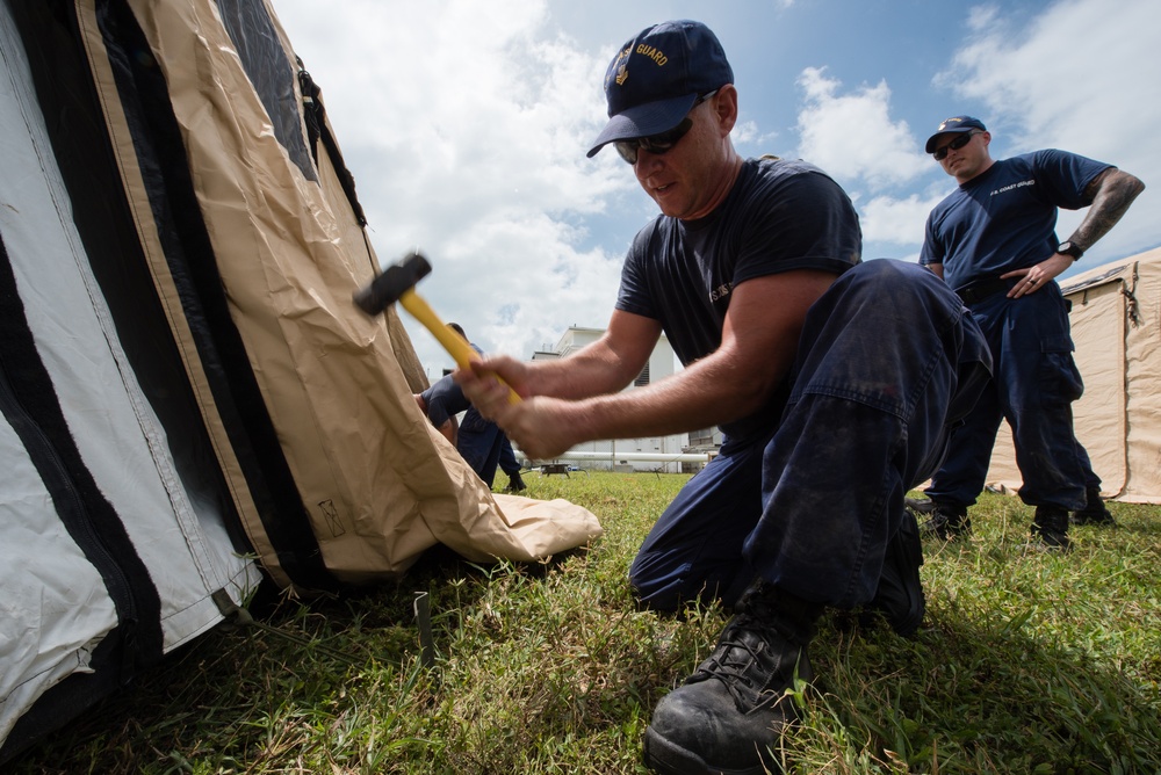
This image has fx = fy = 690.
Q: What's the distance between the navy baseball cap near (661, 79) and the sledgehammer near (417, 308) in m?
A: 0.490 meters
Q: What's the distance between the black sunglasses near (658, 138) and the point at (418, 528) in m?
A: 0.677 meters
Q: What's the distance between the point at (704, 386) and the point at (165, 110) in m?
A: 0.740 meters
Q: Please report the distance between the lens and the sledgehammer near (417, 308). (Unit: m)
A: 1.048 meters
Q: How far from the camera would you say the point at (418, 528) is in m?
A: 1.028 meters
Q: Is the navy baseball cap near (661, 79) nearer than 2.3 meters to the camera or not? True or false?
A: true
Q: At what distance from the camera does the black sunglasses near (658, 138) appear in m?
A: 1.001 meters
